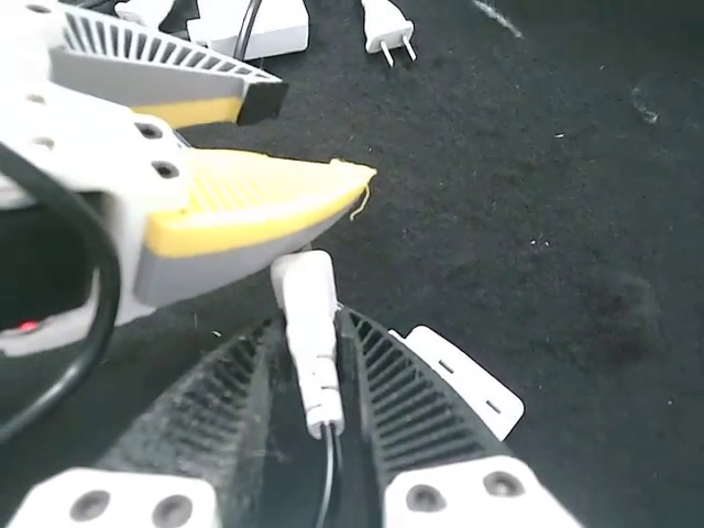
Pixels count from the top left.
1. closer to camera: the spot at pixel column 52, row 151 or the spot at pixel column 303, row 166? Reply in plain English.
Looking at the spot at pixel column 52, row 151 and the spot at pixel column 303, row 166, what sits nearer the lens is the spot at pixel column 52, row 151.
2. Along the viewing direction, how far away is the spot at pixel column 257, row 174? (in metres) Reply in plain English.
The distance between the camera and the spot at pixel column 257, row 174 comes out to 0.111 m.
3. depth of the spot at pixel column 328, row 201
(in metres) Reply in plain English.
Along the camera's viewing axis, the spot at pixel column 328, row 201 is 0.118 m out.
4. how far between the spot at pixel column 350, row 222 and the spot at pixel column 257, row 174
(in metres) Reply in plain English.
Measured point to point, the spot at pixel column 350, row 222 and the spot at pixel column 257, row 174 are 0.116 m apart.
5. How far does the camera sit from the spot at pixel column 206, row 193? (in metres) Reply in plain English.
The photo places the spot at pixel column 206, row 193 at a depth of 0.100 m.
